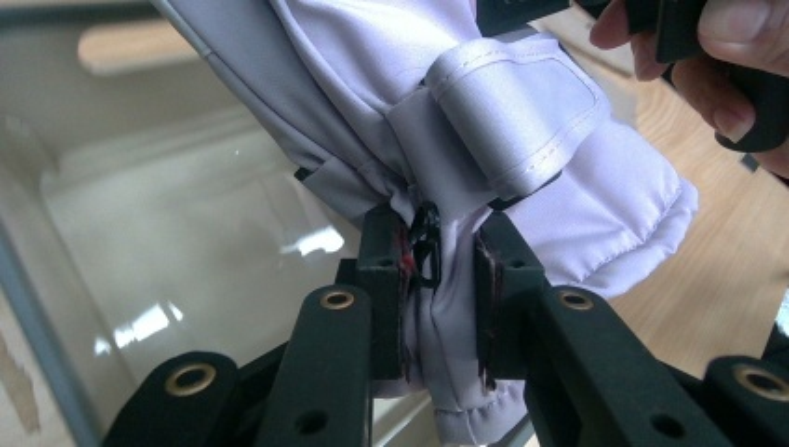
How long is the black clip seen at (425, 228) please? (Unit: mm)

19

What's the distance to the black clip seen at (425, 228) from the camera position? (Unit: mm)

91

